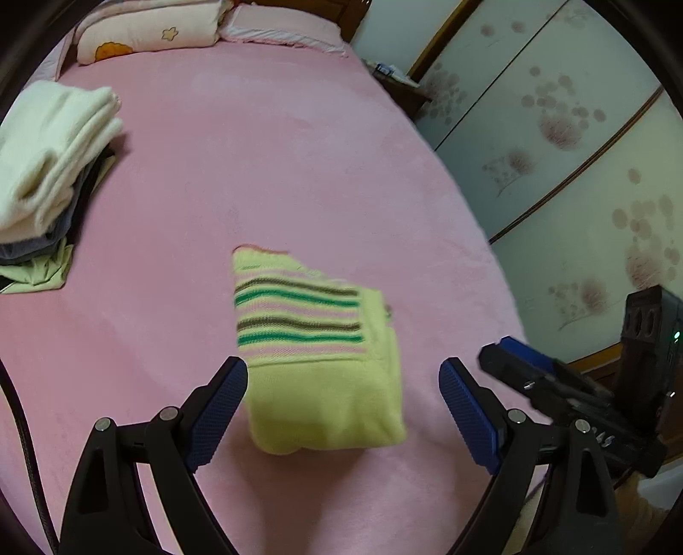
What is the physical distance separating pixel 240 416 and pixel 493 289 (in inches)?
20.97

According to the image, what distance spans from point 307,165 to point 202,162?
0.626 feet

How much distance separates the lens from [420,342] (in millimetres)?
364

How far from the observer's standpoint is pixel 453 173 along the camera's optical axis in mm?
1345

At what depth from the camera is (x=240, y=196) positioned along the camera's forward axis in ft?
1.162

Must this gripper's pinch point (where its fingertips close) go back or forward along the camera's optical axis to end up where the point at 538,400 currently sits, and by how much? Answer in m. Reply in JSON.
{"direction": "back", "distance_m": 0.028}

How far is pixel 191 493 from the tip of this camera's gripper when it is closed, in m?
0.097

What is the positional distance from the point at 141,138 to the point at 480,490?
84.3cm

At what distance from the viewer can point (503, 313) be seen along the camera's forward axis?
0.495 meters

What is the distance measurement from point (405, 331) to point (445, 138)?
1.524m

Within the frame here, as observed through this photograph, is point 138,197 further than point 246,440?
Yes

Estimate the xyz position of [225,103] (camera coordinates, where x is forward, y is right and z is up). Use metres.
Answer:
(0.447, -0.262, 0.428)

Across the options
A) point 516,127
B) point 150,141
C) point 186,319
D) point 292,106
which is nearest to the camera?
point 186,319

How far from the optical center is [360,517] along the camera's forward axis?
21.6 cm

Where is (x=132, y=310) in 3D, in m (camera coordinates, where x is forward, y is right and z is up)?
(0.227, -0.233, -0.021)

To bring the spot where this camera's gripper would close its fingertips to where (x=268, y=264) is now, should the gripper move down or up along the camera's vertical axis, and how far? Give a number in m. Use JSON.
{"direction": "up", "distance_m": 0.067}

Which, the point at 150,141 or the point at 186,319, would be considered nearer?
the point at 186,319

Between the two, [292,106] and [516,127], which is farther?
[516,127]

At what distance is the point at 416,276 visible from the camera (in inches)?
16.60

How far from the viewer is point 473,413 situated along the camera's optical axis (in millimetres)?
77

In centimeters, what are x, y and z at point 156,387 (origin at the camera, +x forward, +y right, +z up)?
(20.7, -18.7, -9.8)

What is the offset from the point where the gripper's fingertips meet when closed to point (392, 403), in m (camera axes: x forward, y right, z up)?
(0.120, 0.054, -0.080)

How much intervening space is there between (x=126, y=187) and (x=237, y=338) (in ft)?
0.976

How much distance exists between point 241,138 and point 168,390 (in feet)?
1.428

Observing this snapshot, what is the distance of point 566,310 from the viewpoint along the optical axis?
82.9 cm

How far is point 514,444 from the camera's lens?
0.182ft

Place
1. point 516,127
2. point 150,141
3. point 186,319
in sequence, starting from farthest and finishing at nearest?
point 516,127 > point 150,141 > point 186,319
